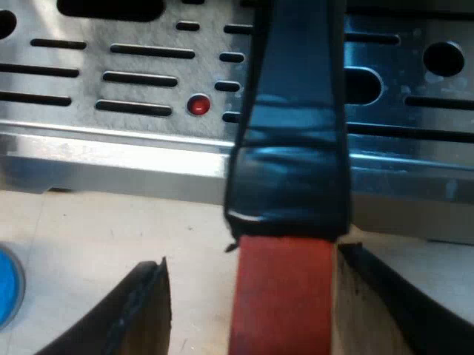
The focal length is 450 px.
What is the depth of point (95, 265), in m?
0.250
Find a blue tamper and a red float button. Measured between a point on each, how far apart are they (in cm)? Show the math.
Blue tamper: pixel (6, 285), depth ≈ 23.7 cm
Red float button: pixel (198, 104), depth ≈ 21.7 cm
Offset in the image plane ≈ 13.6 cm
Depth offset = 23.7 − 21.7 = 2.0 cm
Distance = √(offset in the image plane² + depth offset²) = √(13.6² + 2.0²) = 13.7 cm
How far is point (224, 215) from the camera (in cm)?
9.3
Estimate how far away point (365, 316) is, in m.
0.097
